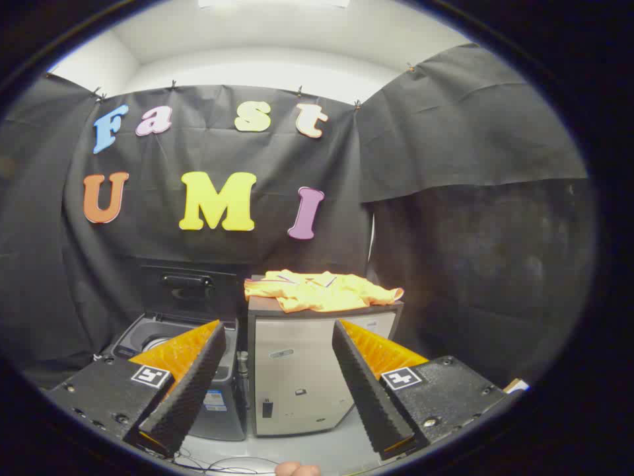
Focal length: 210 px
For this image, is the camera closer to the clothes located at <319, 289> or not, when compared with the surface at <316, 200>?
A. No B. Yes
B
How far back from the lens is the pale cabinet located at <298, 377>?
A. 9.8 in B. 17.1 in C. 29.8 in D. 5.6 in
B
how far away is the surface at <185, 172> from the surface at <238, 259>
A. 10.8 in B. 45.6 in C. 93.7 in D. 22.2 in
D
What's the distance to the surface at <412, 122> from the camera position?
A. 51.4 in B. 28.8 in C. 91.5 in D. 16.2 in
B
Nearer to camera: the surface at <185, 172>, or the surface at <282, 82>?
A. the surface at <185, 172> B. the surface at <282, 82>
A
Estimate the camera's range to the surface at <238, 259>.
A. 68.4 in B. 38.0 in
B
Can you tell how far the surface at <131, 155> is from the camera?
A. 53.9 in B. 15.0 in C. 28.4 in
C
